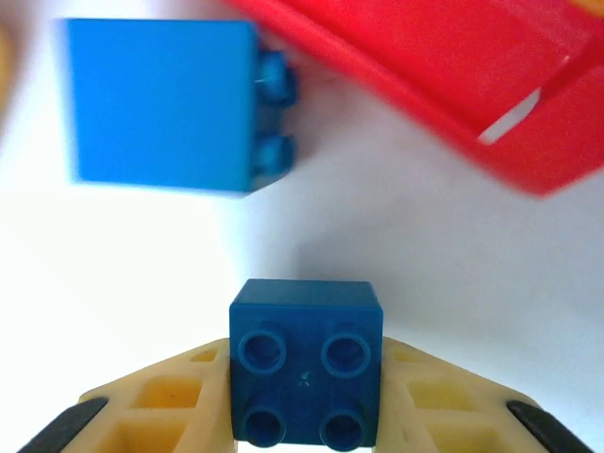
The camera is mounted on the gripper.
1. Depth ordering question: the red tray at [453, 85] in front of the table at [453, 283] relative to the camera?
Yes.
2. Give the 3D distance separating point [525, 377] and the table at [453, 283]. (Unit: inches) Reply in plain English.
The vector from point [525, 377] to the table at [453, 283] has a length of 1.4 inches.
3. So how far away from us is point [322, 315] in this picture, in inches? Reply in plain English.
From the lens, point [322, 315] is about 3.1 inches away.
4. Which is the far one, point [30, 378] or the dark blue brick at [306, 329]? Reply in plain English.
Out of point [30, 378] and the dark blue brick at [306, 329], the one further from the camera is point [30, 378].
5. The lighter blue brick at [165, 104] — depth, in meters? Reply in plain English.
The lighter blue brick at [165, 104] lies at roughly 0.072 meters from the camera.
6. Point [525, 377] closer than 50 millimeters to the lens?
No.
